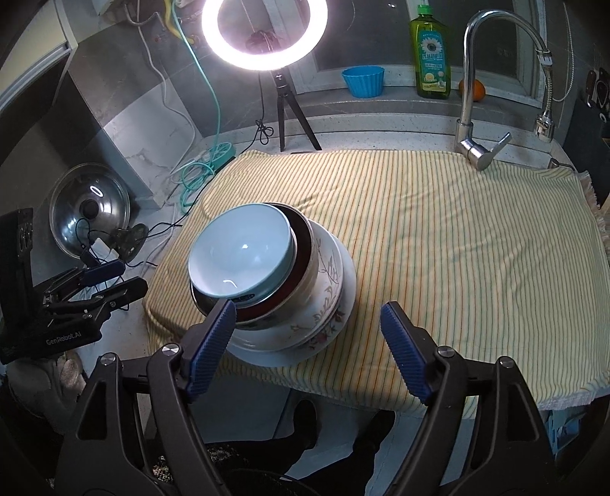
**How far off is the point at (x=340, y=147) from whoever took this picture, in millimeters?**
Looks like 534 millimeters.

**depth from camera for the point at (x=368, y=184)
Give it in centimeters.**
38.3 centimeters.

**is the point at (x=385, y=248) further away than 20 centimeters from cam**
yes

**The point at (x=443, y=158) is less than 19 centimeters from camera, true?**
no

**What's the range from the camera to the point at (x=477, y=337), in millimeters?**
Its depth is about 205 millimeters.

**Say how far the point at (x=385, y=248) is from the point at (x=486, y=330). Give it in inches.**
7.0 inches

